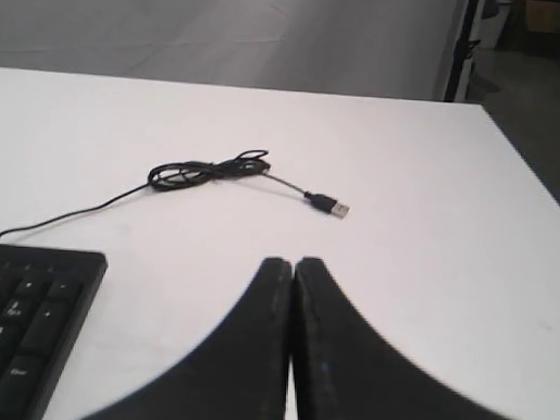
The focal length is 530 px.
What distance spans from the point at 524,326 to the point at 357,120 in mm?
321

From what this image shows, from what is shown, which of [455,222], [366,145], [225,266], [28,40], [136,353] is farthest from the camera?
[28,40]

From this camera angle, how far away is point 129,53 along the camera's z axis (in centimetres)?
112.5

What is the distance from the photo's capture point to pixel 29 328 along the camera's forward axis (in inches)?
12.25

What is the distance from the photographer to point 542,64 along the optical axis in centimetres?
327.4

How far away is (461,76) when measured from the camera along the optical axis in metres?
1.161

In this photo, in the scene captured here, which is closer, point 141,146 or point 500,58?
point 141,146

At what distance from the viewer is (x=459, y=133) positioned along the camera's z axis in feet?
2.063

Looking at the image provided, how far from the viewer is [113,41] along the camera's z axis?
3.632 ft

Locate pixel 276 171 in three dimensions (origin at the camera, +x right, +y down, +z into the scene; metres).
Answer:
(-0.003, -0.038, 0.519)

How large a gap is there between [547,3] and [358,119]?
10.806 feet

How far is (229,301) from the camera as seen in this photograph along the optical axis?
373 mm

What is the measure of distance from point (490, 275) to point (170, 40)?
898 mm

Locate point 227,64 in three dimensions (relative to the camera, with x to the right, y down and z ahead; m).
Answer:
(-0.114, -0.316, 1.150)

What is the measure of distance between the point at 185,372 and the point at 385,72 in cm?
117.5

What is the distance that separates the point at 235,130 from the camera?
0.580 m

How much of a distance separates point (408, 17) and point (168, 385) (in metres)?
1.159

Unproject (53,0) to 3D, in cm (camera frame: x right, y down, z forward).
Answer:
(-44.5, -41.3, 104.4)

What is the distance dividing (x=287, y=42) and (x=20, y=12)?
1.755 feet

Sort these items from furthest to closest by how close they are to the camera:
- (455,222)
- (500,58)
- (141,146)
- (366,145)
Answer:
(500,58) → (366,145) → (141,146) → (455,222)

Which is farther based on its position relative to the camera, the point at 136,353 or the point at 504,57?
the point at 504,57

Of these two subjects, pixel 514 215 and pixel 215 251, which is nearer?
pixel 215 251

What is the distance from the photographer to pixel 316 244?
1.421ft
